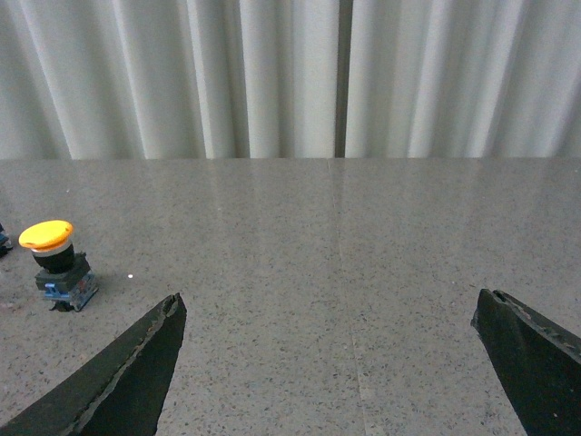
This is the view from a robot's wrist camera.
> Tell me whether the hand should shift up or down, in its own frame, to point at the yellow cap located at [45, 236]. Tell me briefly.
Go down.
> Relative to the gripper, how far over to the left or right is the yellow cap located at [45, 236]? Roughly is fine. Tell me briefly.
Just about 21 cm to the left.
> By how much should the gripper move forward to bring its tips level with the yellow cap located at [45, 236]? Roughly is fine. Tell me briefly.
17 cm along the approach axis.
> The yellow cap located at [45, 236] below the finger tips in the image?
No.
